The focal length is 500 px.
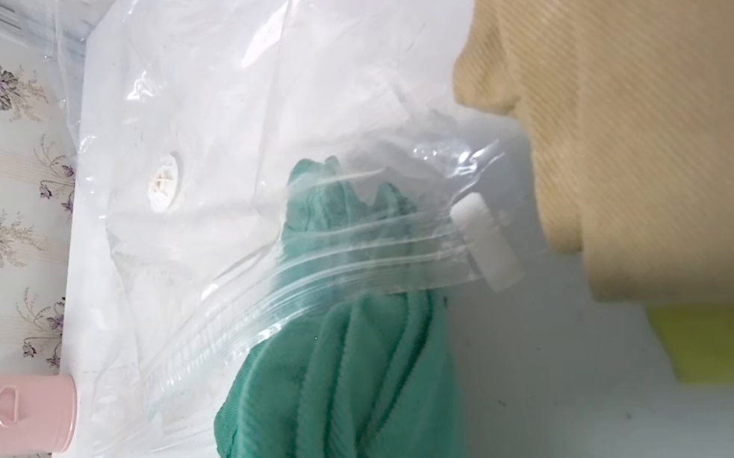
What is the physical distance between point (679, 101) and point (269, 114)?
294 mm

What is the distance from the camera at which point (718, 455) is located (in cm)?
18.3

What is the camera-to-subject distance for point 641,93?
109mm

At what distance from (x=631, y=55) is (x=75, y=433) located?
24.96 inches

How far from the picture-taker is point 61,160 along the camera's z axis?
2.478ft

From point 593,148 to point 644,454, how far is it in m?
0.137

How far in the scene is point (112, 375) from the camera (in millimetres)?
483

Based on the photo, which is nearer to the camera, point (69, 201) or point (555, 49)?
point (555, 49)

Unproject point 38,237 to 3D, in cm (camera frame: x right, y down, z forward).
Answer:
(-50.2, 1.1, 70.3)

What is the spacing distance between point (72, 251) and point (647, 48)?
0.700 m

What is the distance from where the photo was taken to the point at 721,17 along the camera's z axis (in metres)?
0.103

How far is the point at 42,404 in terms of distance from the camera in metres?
0.517

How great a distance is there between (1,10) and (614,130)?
887 millimetres

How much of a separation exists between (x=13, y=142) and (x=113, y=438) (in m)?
0.489

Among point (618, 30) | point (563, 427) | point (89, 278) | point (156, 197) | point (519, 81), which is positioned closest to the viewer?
point (618, 30)

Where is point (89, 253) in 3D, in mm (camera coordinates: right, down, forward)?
(-352, 28, 591)

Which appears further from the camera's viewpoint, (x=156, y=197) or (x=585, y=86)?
(x=156, y=197)

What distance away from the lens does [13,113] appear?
71.3cm

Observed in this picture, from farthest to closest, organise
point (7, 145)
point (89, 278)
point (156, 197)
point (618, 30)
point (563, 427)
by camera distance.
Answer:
1. point (7, 145)
2. point (89, 278)
3. point (156, 197)
4. point (563, 427)
5. point (618, 30)

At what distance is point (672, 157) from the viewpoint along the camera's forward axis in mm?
105

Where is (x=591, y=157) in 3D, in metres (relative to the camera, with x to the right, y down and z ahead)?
(0.044, -0.012, 0.113)

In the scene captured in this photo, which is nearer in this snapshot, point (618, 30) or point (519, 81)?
point (618, 30)

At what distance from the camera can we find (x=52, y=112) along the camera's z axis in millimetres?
760
